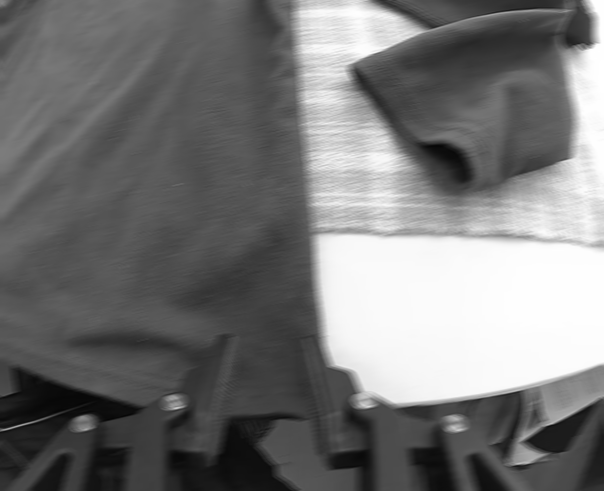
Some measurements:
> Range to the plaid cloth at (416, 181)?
approximately 14.1 cm
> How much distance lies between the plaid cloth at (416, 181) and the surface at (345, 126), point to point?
approximately 4.5 cm
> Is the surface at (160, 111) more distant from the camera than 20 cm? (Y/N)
N
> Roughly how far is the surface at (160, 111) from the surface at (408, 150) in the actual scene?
approximately 13.4 cm
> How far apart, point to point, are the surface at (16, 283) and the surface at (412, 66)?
approximately 26.9 cm
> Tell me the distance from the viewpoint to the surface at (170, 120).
approximately 14.5 cm
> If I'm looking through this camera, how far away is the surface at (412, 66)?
approximately 14.5 cm
